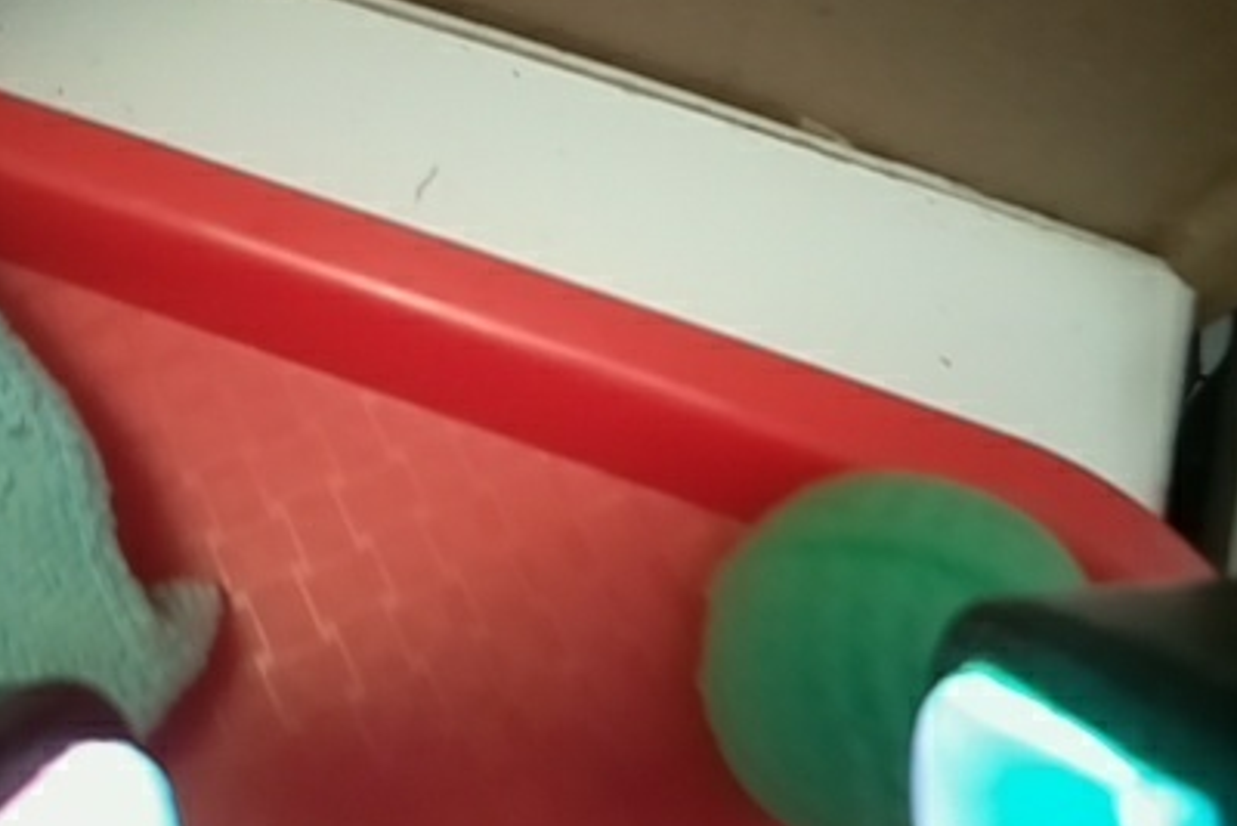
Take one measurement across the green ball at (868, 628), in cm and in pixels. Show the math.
Real size: about 3.6 cm
Edge pixels: (761, 804), (955, 487)
Size in pixels = sqrt((955 - 761)^2 + (804 - 487)^2) = 372 px
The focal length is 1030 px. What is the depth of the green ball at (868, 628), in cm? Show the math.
Depth = focal length * real size / size in pixels = 1030 * 3.6 / 372 = 10.0 cm
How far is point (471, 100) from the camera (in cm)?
15.1
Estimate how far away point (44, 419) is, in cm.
11.2
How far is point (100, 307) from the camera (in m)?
0.131
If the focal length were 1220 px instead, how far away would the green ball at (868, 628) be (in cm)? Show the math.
Depth = focal length * real size / size in pixels = 1220 * 3.6 / 372 = 11.8 cm
